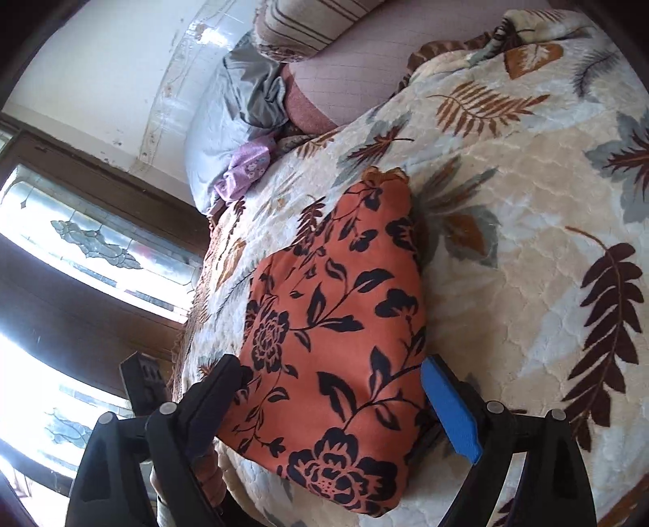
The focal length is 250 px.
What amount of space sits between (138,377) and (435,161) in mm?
400

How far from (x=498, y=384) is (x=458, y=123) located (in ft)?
0.952

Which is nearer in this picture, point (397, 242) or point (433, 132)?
point (397, 242)

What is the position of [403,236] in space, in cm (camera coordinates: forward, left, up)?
(19.0, -5.9, 3.9)

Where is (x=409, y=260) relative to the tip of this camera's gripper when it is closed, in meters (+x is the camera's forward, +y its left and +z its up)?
(0.052, -0.059, 0.056)

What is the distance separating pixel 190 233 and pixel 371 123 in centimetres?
105.3

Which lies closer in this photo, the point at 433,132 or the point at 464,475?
the point at 464,475

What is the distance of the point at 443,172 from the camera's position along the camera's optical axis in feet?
0.738

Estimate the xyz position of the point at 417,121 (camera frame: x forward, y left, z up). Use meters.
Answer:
(0.290, -0.129, 0.239)

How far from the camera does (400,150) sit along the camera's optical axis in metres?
0.294

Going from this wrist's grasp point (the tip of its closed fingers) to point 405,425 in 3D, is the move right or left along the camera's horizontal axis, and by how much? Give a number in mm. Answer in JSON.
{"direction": "right", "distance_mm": 46}

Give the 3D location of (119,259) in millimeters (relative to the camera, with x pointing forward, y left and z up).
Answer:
(822, 936, 119)

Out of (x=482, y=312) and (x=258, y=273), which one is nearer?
(x=482, y=312)

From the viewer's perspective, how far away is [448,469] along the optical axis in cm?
12.3

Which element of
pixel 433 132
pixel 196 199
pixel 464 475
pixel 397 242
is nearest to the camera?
pixel 464 475

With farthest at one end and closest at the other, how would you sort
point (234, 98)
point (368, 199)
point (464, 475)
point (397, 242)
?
point (234, 98) → point (368, 199) → point (397, 242) → point (464, 475)

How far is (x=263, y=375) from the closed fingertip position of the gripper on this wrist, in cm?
13.5

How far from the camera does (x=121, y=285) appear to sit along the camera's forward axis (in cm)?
81.4

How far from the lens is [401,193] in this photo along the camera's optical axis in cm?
21.1

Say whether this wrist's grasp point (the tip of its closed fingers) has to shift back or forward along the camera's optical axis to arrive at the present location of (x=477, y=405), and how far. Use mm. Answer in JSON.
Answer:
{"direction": "back", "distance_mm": 56}

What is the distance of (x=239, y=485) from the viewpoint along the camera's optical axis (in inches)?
10.31

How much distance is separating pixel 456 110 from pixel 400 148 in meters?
0.102

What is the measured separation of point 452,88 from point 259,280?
0.413m

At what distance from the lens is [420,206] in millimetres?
233

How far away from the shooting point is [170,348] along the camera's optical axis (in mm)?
924

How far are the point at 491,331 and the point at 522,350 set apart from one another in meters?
0.028

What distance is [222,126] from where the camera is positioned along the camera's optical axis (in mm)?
568
